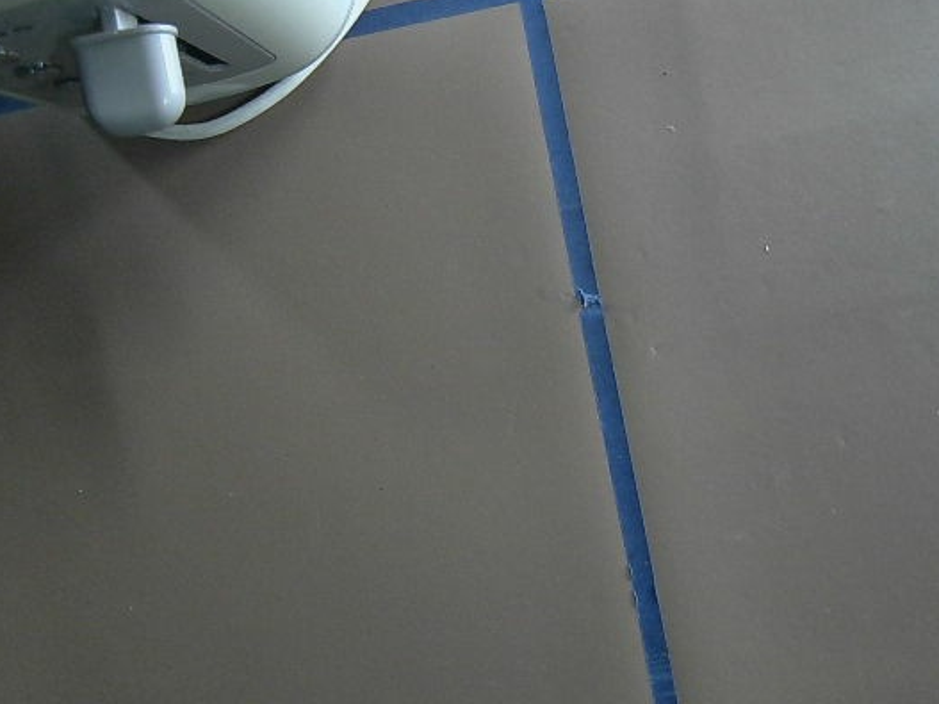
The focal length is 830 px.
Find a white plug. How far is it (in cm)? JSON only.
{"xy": [129, 61], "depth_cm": 21.5}
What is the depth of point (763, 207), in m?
0.34
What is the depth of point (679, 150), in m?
0.34
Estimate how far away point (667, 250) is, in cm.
34.6
